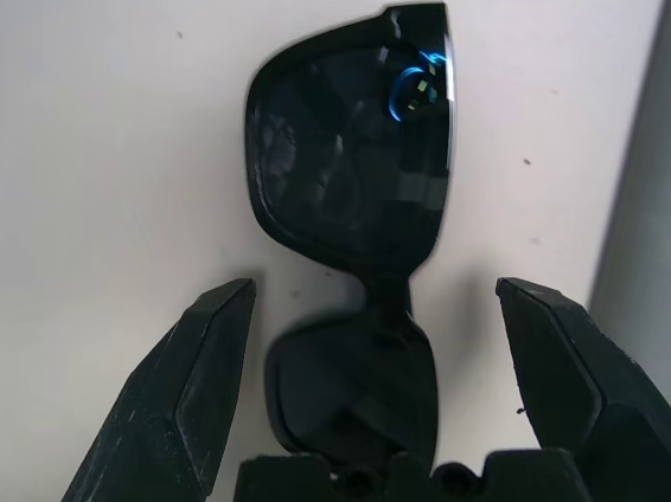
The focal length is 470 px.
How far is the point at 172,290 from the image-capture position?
0.441ft

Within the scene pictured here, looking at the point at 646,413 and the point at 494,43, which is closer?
the point at 646,413

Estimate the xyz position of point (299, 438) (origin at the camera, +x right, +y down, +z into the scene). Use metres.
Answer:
(-0.011, 0.058, 0.144)

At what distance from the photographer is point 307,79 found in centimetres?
11.2

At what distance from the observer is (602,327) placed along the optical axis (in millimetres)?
164

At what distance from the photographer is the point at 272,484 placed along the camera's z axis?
0.198 feet

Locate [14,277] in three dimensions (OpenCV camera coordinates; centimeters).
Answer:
(-8.6, 0.7, 12.4)

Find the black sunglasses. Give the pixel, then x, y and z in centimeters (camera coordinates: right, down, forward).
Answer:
(352, 163), at (0.4, -2.1, 11.4)

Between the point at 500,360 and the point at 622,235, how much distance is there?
2.32 inches

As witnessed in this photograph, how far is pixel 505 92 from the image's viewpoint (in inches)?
5.35

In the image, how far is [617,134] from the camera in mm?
148

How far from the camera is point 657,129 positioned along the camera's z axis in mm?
144

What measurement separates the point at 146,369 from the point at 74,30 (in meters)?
0.082

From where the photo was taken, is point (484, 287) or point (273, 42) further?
point (484, 287)

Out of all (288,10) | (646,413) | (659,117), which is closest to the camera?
(646,413)

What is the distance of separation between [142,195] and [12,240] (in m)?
0.036

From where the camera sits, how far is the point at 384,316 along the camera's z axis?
132 millimetres

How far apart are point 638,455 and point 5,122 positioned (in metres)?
0.148
